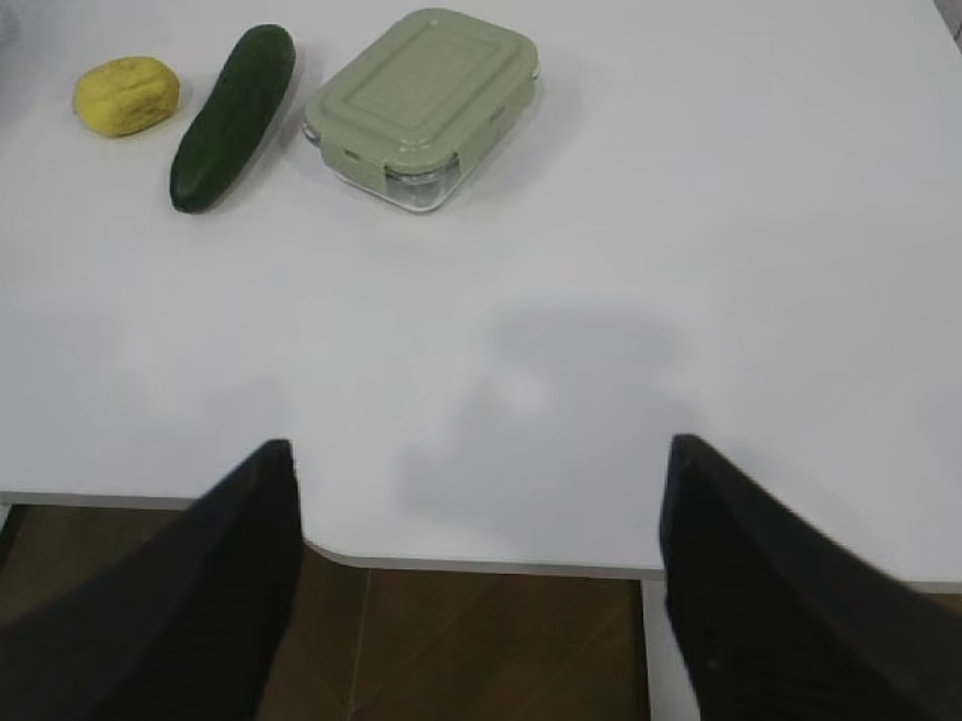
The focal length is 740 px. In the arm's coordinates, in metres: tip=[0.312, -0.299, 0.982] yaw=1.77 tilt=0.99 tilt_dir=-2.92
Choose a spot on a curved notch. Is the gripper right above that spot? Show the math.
Curved notch: at (347, 561)
Going straight down, the gripper lands at: (488, 678)
Gap right in the image ≈ -0.065 m
Gap up in the image ≈ 0.052 m
Image right, in the arm's axes = (cos(yaw), sin(yaw)) = (cos(1.77), sin(1.77)) = (-0.198, 0.980)
Image up, in the arm's axes = (-sin(yaw), cos(yaw)) = (-0.980, -0.198)
Move = gap right × image right + gap up × image up = -0.065 × (-0.198, 0.980) + 0.052 × (-0.980, -0.198) = (-0.038, -0.074) m
Goal = tip + move = (0.312, -0.299) + (-0.038, -0.074) = (0.274, -0.373) m
Distance to move = √((-0.038)² + (-0.074)²) = 0.083 m
Lined up (within 0.02 m)? 0.083 ≥ 0.02, so no
